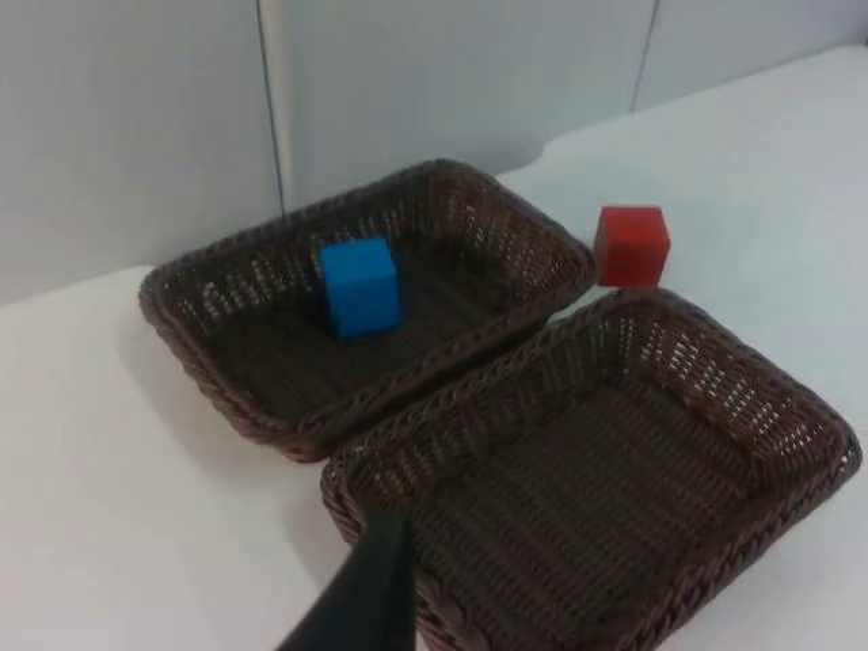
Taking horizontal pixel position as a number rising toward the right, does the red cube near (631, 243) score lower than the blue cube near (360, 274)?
no

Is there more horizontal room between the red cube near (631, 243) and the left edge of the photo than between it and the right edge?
yes

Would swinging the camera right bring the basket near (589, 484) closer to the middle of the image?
yes

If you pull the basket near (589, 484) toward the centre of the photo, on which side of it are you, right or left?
left

